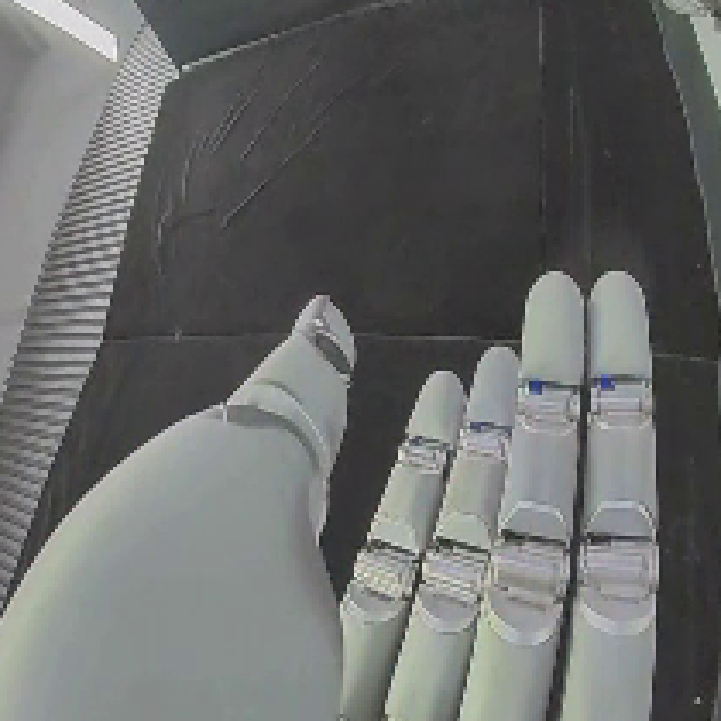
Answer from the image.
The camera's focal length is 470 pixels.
further back: the surface at <630, 221> or the surface at <231, 200>	surface at <231, 200>
the surface at <87, 221> distance from viewpoint (centimetres)	136.6
viewer distance to the surface at <204, 345> (centimetres)	95.2
the surface at <551, 218> distance to camera (centimetres)	79.6
depth reading for the surface at <379, 77> (centimetres)	105.4
